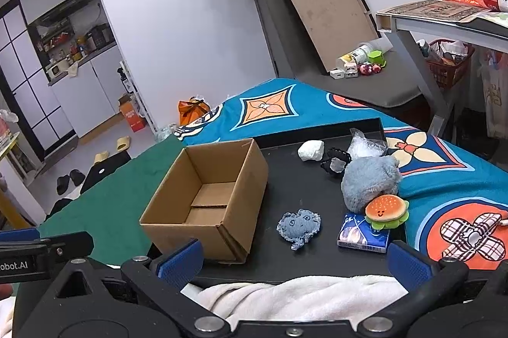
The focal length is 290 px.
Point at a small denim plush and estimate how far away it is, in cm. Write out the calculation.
Position in the image: (299, 226)
Edge pixels: (283, 239), (314, 212)
Size in the image = √((314 − 283)² + (239 − 212)²) = 41 px
Real size ≈ 6.3 cm
Distance from the camera = focal length × real size ÷ size in the image = 290 × 6.3 ÷ 41 = 44.6 cm
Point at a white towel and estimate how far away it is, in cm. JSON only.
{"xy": [306, 297], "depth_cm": 31.1}
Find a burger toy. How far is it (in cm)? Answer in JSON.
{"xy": [387, 211], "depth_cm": 36.4}
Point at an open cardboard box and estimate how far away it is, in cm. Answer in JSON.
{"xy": [210, 196], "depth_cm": 53.9}
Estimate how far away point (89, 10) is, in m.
2.064
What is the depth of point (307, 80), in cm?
96.7
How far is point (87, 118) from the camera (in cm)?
224.8
